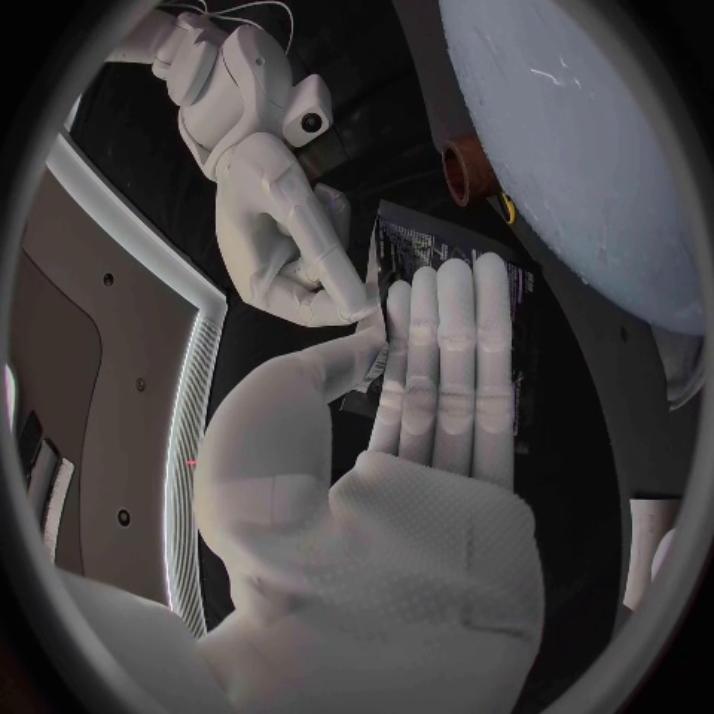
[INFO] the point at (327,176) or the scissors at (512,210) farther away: The point at (327,176).
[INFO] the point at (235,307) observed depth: 1.354 m.
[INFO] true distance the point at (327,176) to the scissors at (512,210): 0.978 m.
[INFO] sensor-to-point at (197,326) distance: 1.176 m.
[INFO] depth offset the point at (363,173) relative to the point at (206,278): -0.375 m.
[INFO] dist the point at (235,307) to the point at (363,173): 1.166 m.
